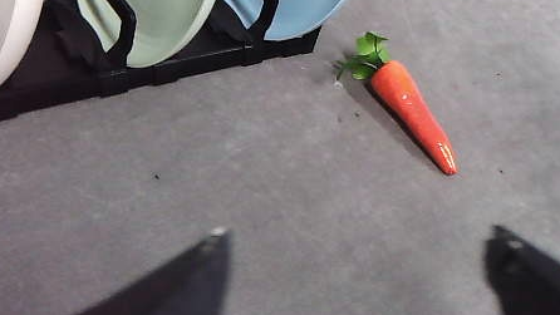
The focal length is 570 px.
1. Seen in this image, does the gripper lie left or right of the black plate rack located at (113, 62)?
right
2. If the gripper were moved 0.8 m forward, would its fingertips pass beyond the black plate rack located at (113, 62)?
Yes
